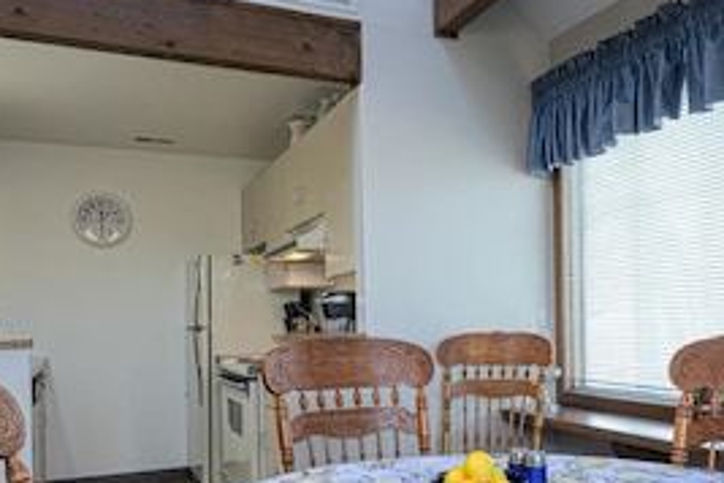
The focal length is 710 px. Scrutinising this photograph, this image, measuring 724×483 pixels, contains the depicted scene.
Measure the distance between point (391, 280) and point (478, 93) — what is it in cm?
94

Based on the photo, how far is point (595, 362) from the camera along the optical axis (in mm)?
3085

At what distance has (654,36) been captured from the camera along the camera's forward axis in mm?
2541

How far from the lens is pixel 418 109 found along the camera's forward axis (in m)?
3.11

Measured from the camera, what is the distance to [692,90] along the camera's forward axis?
236 cm

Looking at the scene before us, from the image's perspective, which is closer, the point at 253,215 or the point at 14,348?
the point at 14,348

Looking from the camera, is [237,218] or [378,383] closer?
[378,383]

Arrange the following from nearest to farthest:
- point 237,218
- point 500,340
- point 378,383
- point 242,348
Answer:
point 378,383 → point 500,340 → point 242,348 → point 237,218

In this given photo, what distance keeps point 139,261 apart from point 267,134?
1288 millimetres

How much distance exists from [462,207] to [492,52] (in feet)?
2.38

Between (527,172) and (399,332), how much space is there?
0.97 m

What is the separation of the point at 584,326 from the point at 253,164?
10.2ft

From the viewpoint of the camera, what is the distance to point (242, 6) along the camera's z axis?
2.89 m

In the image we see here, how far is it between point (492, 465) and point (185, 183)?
14.5 feet

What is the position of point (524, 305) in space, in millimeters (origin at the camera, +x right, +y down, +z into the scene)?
(756, 298, 3189)

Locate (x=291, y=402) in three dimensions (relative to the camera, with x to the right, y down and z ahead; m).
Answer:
(-0.28, 0.68, 2.97)

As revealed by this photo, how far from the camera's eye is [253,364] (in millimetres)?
3572

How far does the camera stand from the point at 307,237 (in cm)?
381

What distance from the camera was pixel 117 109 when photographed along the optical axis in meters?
4.28

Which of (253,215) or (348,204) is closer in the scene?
(348,204)

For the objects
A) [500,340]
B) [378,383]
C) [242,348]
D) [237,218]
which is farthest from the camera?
[237,218]

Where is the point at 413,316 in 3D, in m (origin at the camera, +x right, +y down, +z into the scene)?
(0.23, 0.33, 3.01)

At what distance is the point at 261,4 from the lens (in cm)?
292
